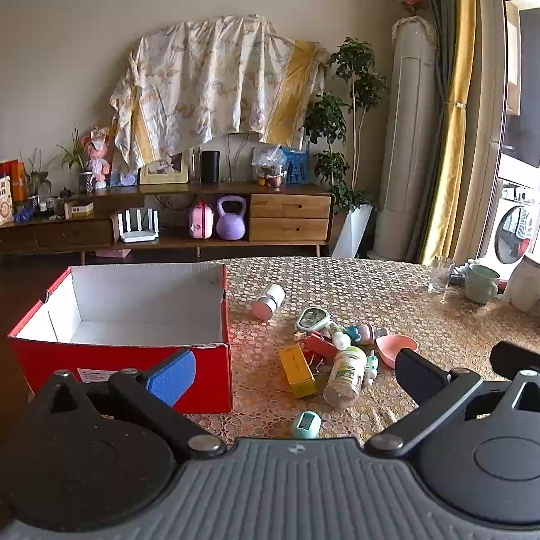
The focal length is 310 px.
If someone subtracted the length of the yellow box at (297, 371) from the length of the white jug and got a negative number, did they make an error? yes
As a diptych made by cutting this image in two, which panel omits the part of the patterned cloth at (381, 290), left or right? left
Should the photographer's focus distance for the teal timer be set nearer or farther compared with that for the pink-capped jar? nearer
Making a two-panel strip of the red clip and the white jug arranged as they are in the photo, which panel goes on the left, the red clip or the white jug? the red clip
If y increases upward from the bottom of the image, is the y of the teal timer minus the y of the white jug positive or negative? negative
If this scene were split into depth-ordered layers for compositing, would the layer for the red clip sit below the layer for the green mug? no
